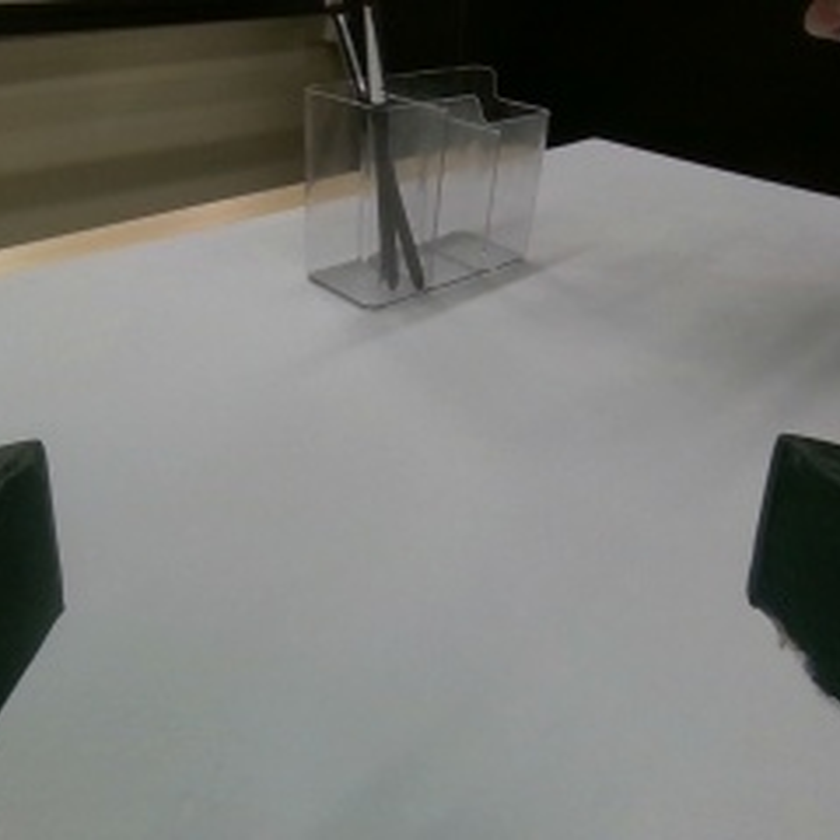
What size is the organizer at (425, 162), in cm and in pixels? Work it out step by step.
True size ≈ 12.3 cm
Edge pixels: (427, 71), (427, 288)
Size in pixels = 288 - 71 = 217 px
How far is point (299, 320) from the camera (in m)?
0.384
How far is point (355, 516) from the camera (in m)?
0.261
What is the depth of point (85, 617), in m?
0.221
